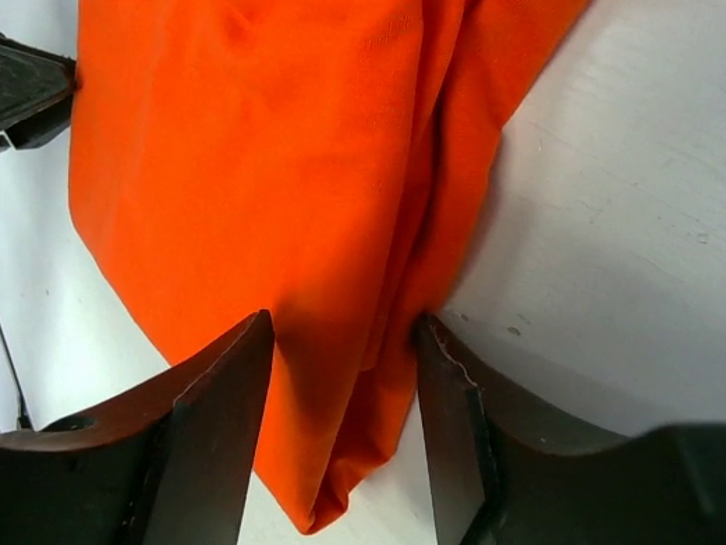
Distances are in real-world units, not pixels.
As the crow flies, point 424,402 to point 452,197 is 4.9 centimetres.
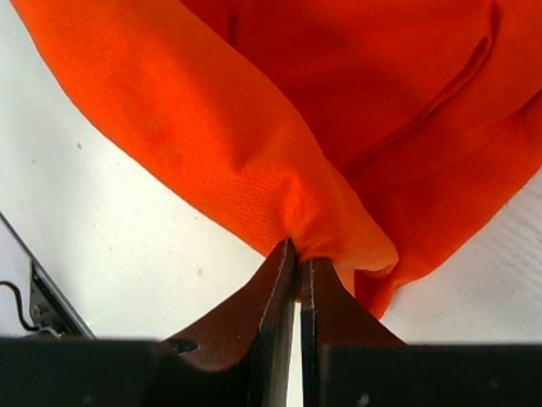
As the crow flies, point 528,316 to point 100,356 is 23.9 centimetres.
